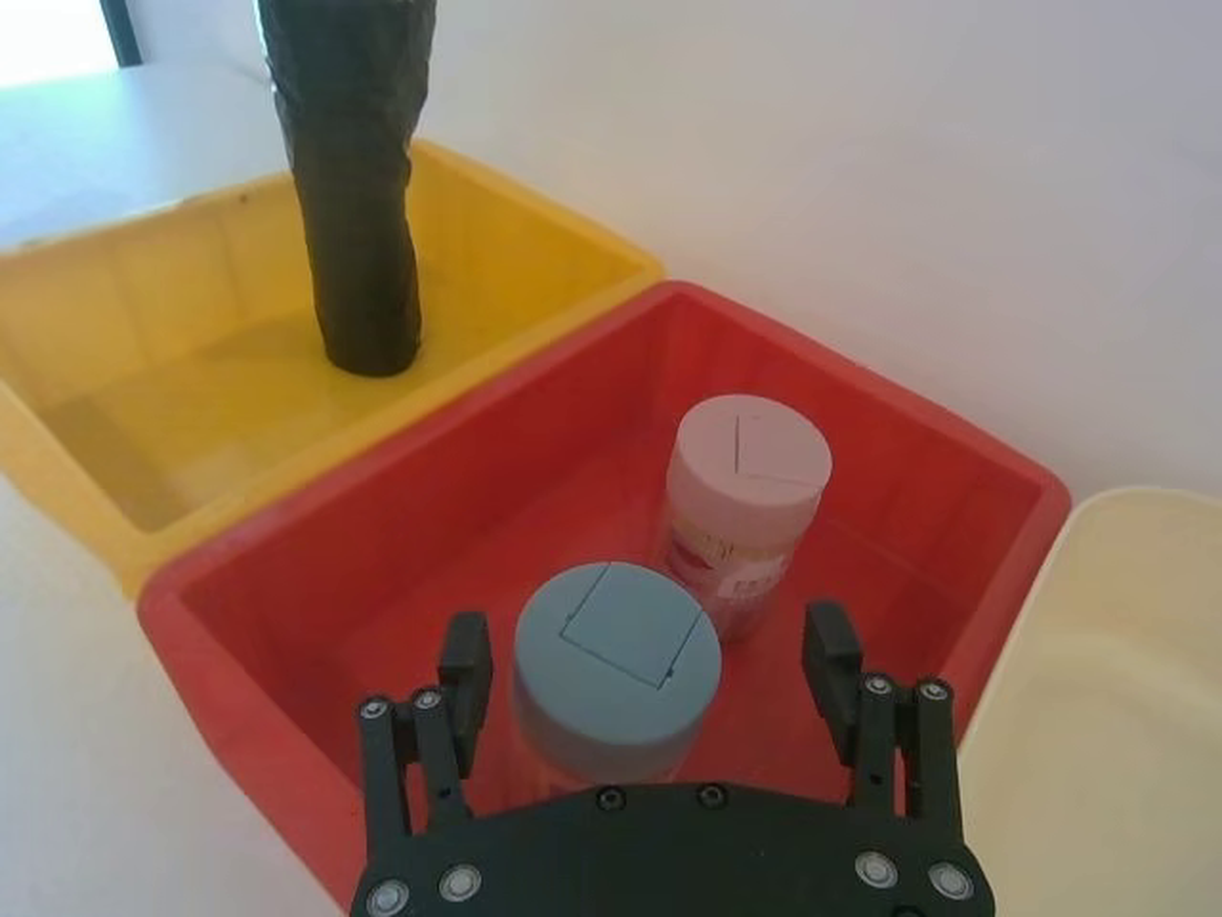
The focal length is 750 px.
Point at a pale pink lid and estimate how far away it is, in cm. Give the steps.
Pixel: (749, 472)
Edge pixels: (677, 446), (820, 494)
Size in the image = sqrt((820 - 677)^2 + (494 - 446)^2) = 151 px
True size: about 4.7 cm
Distance from the camera = focal length * true size / size in the image = 750 * 4.7 / 151 = 23.3 cm
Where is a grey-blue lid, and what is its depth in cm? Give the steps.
Pixel: (617, 650)
Edge pixels: (514, 673), (718, 673)
Size in the image = 718 - 514 = 204 px
True size: about 4.8 cm
Distance from the camera = focal length * true size / size in the image = 750 * 4.8 / 204 = 17.6 cm
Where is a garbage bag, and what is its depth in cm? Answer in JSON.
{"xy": [346, 58], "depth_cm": 25.9}
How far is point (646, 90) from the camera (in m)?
0.381
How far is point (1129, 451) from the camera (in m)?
0.323
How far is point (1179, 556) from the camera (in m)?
0.269
